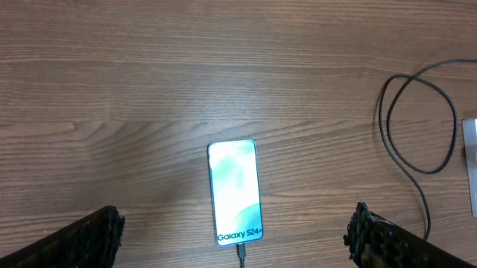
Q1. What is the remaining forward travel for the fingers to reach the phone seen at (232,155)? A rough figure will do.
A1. 25 cm.

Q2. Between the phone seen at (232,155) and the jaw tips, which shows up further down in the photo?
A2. The jaw tips.

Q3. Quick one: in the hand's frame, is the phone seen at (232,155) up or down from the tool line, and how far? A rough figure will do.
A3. 12 cm down.

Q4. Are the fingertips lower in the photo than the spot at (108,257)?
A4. No.

